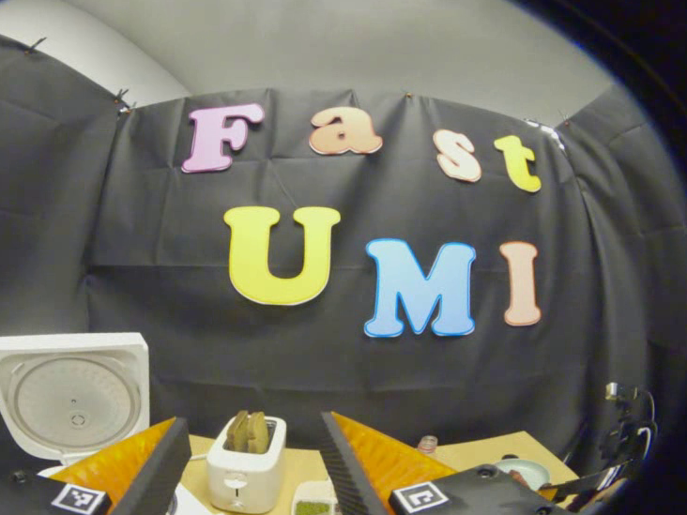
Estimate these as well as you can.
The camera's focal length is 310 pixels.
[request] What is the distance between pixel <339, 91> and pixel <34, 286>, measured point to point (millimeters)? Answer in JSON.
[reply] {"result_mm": 1350}
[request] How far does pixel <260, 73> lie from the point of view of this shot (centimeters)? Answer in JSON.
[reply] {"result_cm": 204.5}
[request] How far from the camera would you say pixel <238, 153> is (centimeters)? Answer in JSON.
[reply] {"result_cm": 95.1}
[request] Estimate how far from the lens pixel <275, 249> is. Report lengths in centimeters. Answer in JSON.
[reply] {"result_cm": 90.4}
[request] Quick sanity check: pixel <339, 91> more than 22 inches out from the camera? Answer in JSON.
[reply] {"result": true}
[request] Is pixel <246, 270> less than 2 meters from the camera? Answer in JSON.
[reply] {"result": true}
